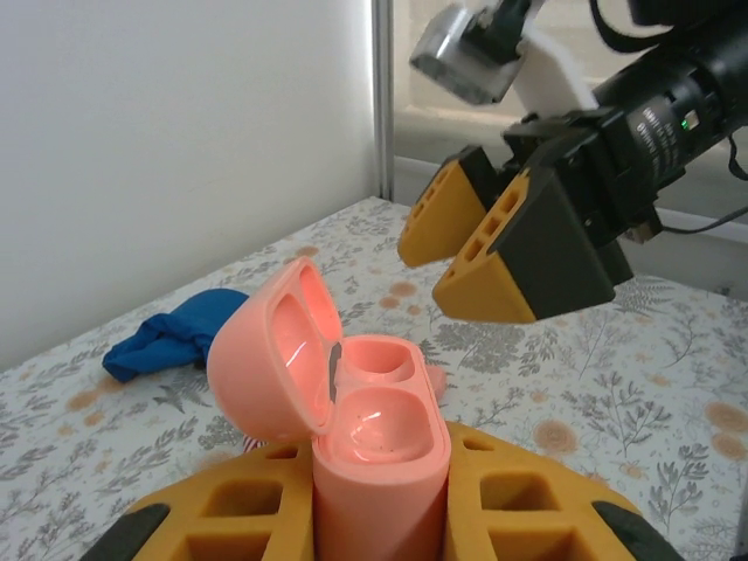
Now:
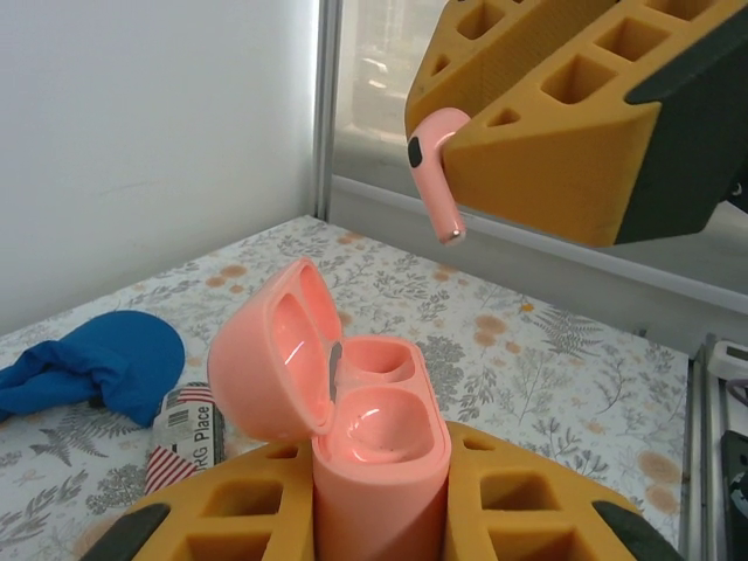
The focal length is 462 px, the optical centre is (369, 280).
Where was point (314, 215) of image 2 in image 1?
[380, 196]
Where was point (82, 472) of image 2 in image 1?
[193, 418]
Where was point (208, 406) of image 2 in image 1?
hidden
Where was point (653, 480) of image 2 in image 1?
[721, 429]
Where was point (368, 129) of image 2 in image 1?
[426, 107]
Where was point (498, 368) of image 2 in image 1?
[560, 328]
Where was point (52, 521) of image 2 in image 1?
[174, 454]
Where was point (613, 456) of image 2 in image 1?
[677, 407]
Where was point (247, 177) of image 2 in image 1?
[314, 164]
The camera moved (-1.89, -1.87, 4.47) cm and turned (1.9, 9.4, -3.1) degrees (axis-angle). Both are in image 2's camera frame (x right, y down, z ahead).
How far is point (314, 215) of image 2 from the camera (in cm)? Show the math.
In image 1: (380, 196)
Lens distortion: small
With the camera's turn undone = (380, 196) rotated by (-1.9, -9.4, 3.1) degrees = (308, 210)
Parallax in x = 308 - 314 = -6 px, too small to triangulate
Depth by eye ≈ 99.0 cm
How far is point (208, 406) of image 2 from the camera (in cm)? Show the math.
In image 1: hidden, so can't triangulate
Depth by eye ≈ 43.2 cm
